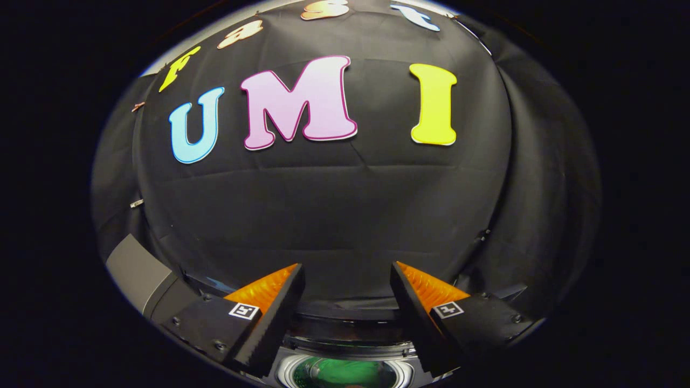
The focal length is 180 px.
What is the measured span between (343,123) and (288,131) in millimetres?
159

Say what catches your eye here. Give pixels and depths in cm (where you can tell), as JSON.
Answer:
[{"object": "grey slab", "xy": [137, 269]}, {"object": "washing machine", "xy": [345, 328]}, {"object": "black cloth wall", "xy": [334, 210], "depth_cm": 55.4}]

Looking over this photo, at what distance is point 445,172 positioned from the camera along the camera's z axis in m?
0.493

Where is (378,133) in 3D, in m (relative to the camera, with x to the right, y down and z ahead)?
(0.079, -0.212, 0.444)

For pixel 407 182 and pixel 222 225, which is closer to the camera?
pixel 407 182

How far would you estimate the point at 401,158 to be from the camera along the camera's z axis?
0.477 m

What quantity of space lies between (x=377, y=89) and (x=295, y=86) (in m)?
0.229

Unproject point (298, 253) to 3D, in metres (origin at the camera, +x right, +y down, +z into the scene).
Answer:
(-0.202, 0.236, 0.640)

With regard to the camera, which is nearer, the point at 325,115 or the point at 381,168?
the point at 325,115

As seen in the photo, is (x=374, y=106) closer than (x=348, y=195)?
Yes

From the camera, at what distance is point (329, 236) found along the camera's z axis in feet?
1.969

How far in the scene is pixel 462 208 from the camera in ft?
1.813

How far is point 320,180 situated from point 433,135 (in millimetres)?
372

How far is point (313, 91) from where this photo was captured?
383mm

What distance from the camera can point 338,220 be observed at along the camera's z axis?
1.870 ft

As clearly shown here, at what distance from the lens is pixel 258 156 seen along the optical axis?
0.475 meters

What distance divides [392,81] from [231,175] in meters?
0.605

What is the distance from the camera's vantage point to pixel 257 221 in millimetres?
576
